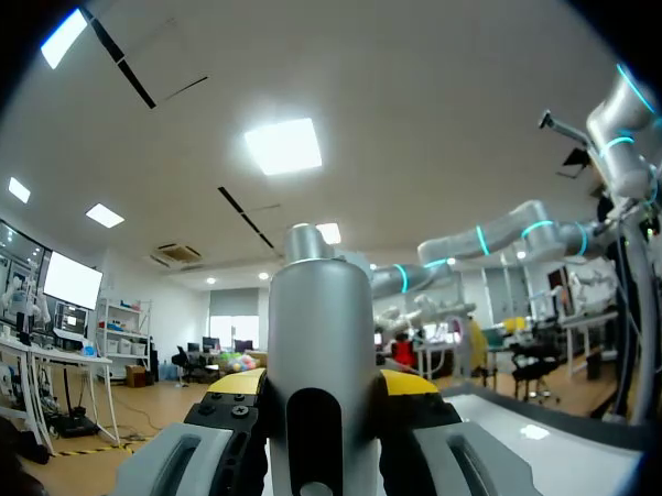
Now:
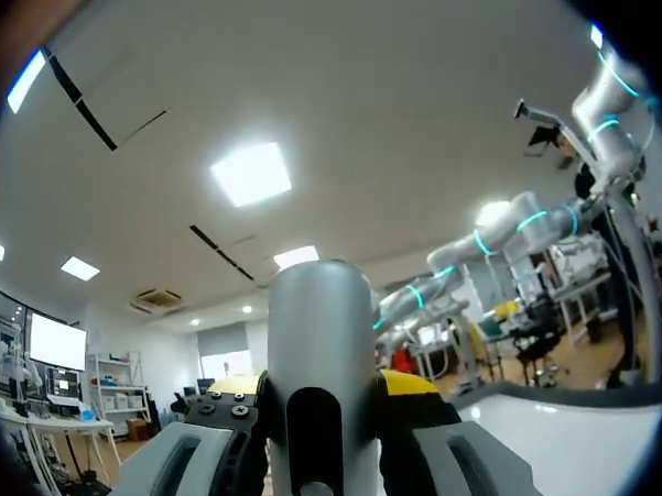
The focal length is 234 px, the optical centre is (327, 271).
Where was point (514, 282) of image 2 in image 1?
[528, 299]
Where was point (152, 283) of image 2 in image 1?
[174, 237]
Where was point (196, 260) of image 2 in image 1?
[220, 220]
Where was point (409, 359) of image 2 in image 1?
[411, 352]
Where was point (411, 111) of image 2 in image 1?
[448, 108]
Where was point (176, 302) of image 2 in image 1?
[195, 259]
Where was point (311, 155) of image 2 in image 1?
[344, 135]
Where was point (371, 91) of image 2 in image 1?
[410, 83]
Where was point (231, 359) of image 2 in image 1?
[239, 322]
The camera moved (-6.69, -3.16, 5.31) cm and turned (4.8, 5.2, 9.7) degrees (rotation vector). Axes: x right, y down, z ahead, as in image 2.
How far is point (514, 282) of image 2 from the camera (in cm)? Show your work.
In image 1: (528, 299)
Lens distortion: too large to triangulate
Estimated depth ~ 404.2 cm
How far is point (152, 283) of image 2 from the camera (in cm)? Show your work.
In image 1: (174, 237)
Lens distortion: too large to triangulate
Estimated depth ~ 295.4 cm
